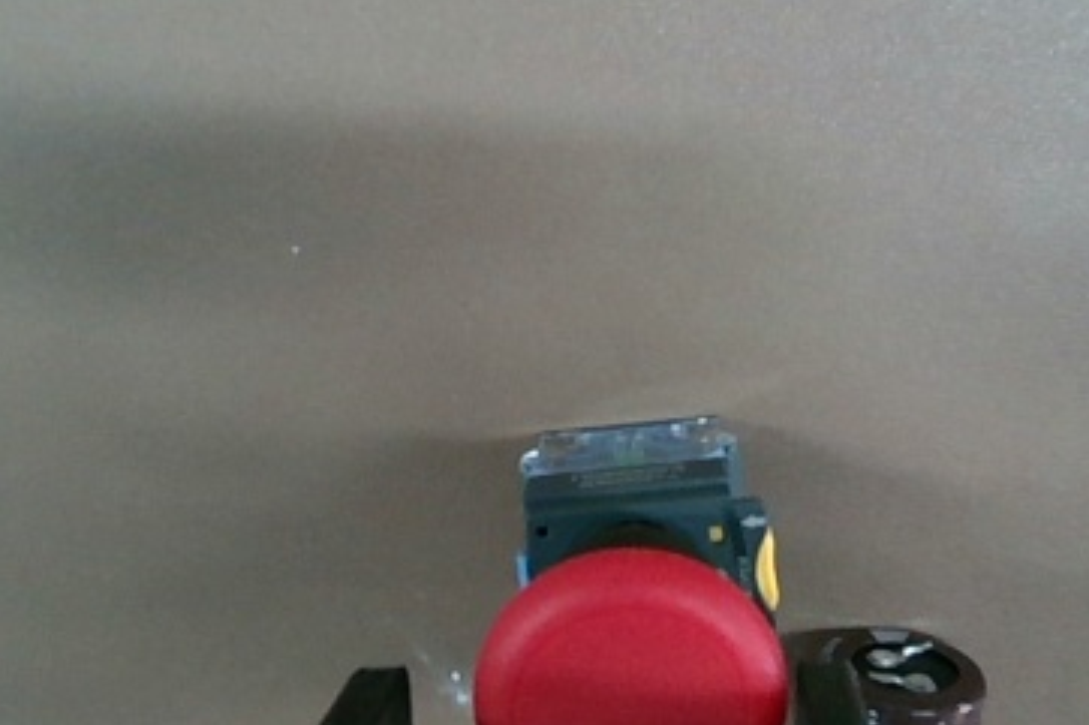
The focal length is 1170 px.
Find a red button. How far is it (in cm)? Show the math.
Pixel: (630, 678)
Edges: (476, 694), (786, 694)
Size in the image = 786 − 476 = 310 px
Actual size ≈ 3.6 cm
Depth = focal length × actual size ÷ size in the image = 1170 × 3.6 ÷ 310 = 13.6 cm
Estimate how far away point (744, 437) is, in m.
0.21
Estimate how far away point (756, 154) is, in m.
0.20
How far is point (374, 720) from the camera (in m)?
0.14
